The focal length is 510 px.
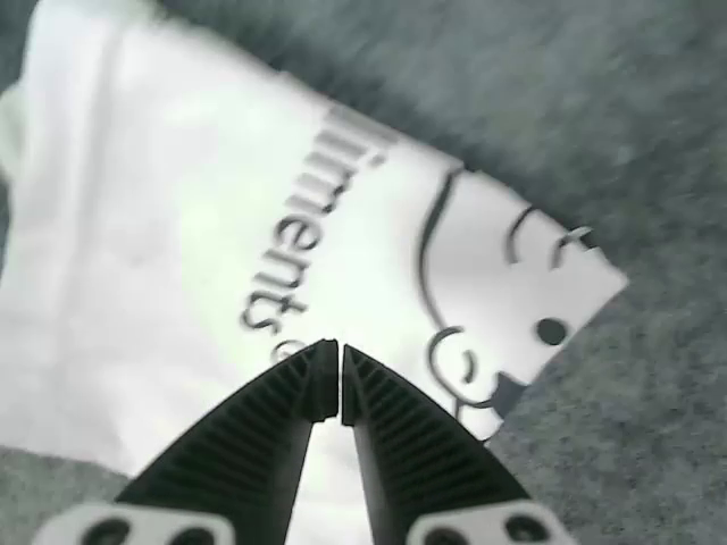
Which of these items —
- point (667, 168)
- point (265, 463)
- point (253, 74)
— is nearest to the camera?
point (265, 463)

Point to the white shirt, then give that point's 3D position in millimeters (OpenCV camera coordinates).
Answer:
[170,227], at (-62, -14, 156)

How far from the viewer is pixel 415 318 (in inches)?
6.64

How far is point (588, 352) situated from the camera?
7.35 inches

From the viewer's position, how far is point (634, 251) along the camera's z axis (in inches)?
6.66

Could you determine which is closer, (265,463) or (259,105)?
(265,463)

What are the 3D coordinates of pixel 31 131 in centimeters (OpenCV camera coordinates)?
(-9.2, -3.8, 13.7)

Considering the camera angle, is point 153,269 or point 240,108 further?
point 153,269

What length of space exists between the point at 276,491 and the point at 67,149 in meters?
0.11

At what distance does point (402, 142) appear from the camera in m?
0.14

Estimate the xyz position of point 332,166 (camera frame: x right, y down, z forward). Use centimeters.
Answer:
(-1.2, -3.1, 14.7)

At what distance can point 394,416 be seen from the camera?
0.10 metres

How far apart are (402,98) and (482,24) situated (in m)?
0.03

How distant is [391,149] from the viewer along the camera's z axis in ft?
0.48

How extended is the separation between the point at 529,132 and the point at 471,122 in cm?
1.8

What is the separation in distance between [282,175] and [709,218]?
13.5 cm

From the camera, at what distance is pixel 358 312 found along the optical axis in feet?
0.55

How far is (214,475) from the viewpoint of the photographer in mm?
85
